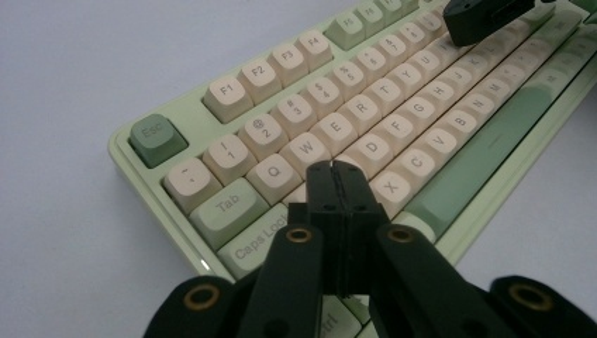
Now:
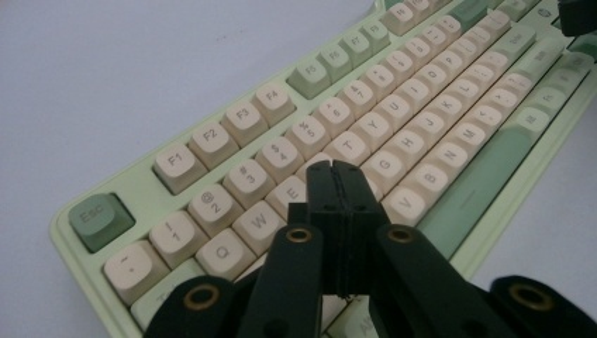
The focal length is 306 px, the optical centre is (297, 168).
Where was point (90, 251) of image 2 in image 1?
[148, 167]
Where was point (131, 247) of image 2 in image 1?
[190, 160]
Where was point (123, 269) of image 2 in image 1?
[184, 179]
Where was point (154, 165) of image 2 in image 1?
[204, 96]
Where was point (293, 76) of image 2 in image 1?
[331, 28]
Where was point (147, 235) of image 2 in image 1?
[201, 155]
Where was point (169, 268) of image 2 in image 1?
[222, 185]
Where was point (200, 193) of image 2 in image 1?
[251, 120]
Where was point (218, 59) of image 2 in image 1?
[250, 18]
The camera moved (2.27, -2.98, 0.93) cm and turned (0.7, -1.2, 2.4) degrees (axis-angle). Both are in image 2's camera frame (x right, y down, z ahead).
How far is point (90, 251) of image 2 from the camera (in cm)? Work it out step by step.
Match in image 1: (148, 167)
Lens distortion: small
Without the rotation = (148, 167) rotated by (-0.7, 1.2, -2.4) degrees = (156, 177)
Parallax in y = 177 - 251 = -74 px
Pixels from centre = 177 - 168 = 9 px
Depth = (focal length * move down - pixels from centre * move ahead) / parallax = (306 * (-2.98) - 9 * 0.93) / (-74) = (-911.88 - 8.37) / (-74) = -920.25 / (-74) = 12.4 cm
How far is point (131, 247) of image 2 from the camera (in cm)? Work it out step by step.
Match in image 1: (190, 160)
Lens distortion: small
Without the rotation = (190, 160) rotated by (-0.7, 1.2, -2.4) degrees = (197, 168)
Parallax in y = 168 - 247 = -79 px
Pixels from centre = 168 - 168 = 0 px
Depth = (focal length * move down - pixels from centre * move ahead) / parallax = (306 * (-2.98) - 0 * 0.93) / (-79) = (-911.88 - 0) / (-79) = -911.88 / (-79) = 11.5 cm
